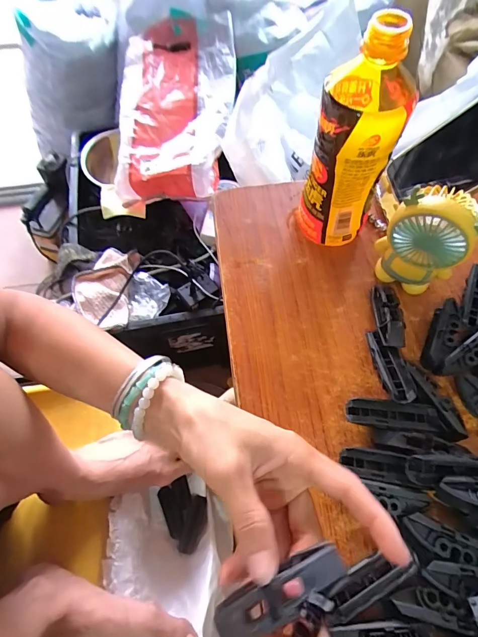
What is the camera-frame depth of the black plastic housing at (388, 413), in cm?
30.2
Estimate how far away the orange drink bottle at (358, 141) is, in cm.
32.7
